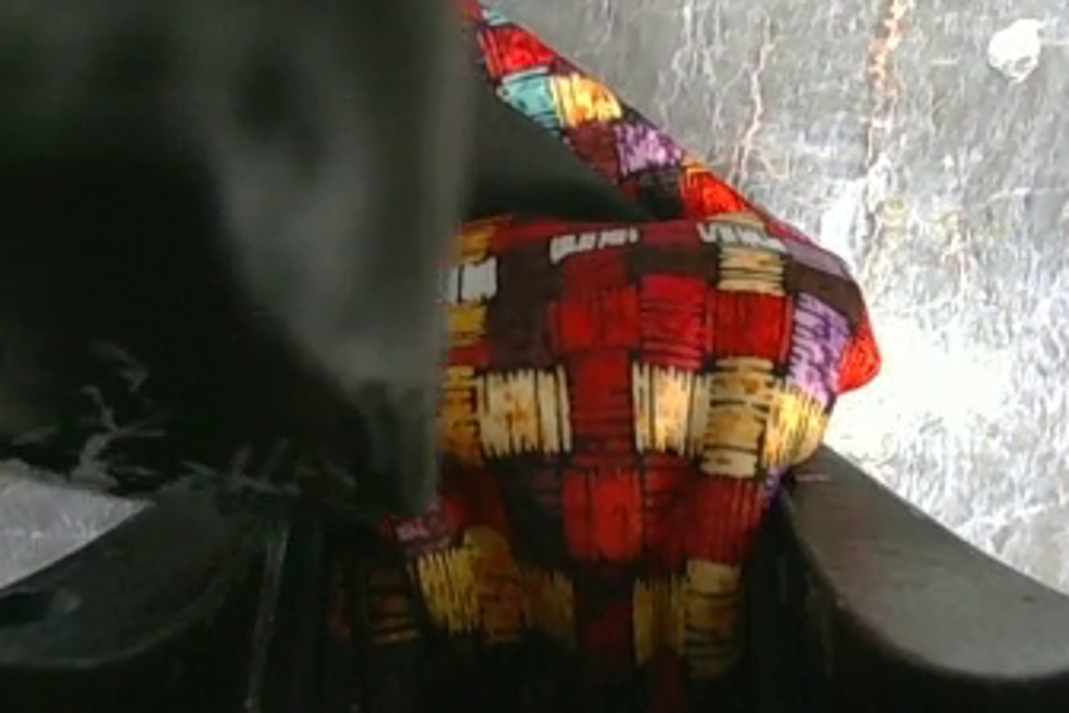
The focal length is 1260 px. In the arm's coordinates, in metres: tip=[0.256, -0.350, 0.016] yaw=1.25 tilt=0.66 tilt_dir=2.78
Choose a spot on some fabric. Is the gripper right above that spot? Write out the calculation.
Fabric: at (532, 654)
Going straight down, the gripper lands at: (542, 371)
Error right in the image ≈ -0.002 m
Error up in the image ≈ -0.007 m
Image right, in the arm's axes = (cos(yaw), sin(yaw)) = (cos(1.25), sin(1.25)) = (0.315, 0.949)
Image up, in the arm's axes = (-sin(yaw), cos(yaw)) = (-0.949, 0.315)
Move = error right × image right + error up × image up = -0.002 × (0.315, 0.949) + (-0.007) × (-0.949, 0.315) = (0.006, -0.004) m
New position = tip + move = (0.256, -0.350) + (0.006, -0.004) = (0.262, -0.354) m
Length of the move = √(0.006² + (-0.004)²) = 0.007 m
Lined up (within 0.02 m)? 0.007 < 0.02, so yes
